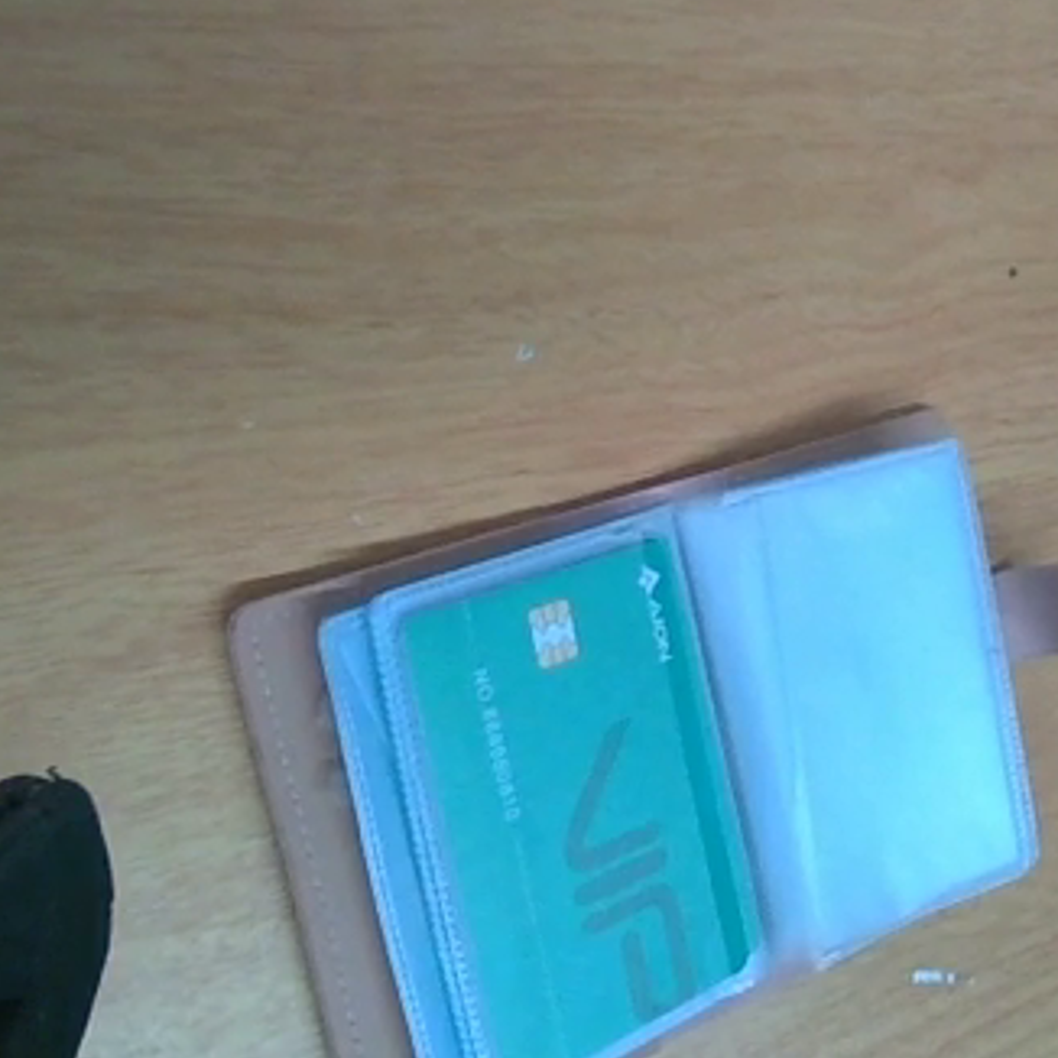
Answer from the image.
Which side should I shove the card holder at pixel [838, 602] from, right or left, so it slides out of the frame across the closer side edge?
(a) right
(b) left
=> (b) left
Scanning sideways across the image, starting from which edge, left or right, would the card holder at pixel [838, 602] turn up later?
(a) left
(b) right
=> (a) left
